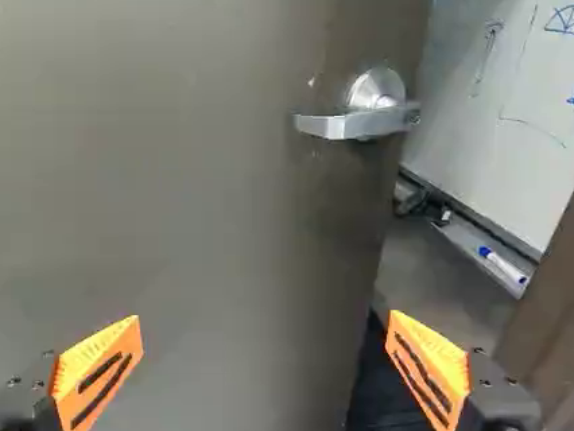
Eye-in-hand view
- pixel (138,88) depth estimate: 304 mm
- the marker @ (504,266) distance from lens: 714 mm
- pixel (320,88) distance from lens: 400 mm
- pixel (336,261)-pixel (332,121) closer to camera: pixel (332,121)
